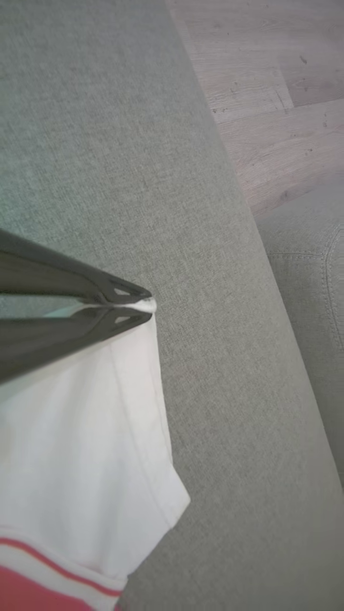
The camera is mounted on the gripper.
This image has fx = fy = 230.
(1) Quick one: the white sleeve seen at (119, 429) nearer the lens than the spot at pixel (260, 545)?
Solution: yep
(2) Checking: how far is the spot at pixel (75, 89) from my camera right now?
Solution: about 5in
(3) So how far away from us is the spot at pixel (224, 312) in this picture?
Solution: about 7in
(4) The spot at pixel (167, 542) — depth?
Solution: about 6in
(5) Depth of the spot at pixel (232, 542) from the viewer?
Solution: about 6in
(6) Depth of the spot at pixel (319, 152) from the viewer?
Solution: about 31in
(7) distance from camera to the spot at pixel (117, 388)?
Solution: about 5in
